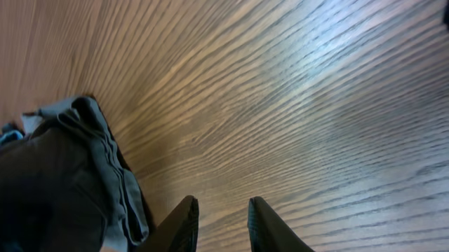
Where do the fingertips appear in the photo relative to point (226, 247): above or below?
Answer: above
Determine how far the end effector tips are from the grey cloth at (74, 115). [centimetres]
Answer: about 33.0 cm
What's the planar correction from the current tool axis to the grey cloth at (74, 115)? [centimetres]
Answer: left: 22.2 cm and down: 5.5 cm
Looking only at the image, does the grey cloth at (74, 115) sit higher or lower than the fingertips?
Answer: higher
